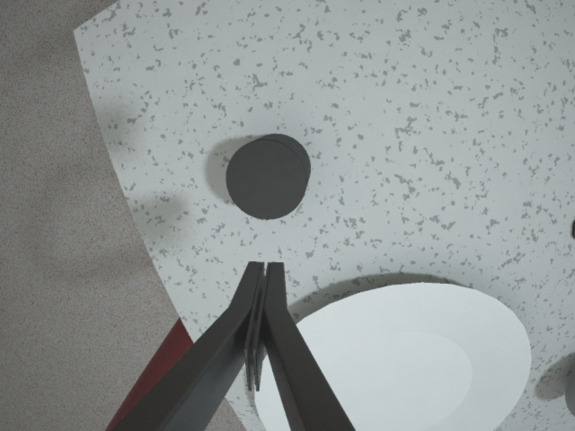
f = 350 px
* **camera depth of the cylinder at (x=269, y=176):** 18.5 cm
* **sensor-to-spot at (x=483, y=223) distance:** 21.6 cm
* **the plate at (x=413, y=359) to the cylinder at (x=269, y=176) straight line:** 19.0 cm
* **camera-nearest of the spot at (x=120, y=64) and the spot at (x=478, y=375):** the spot at (x=120, y=64)
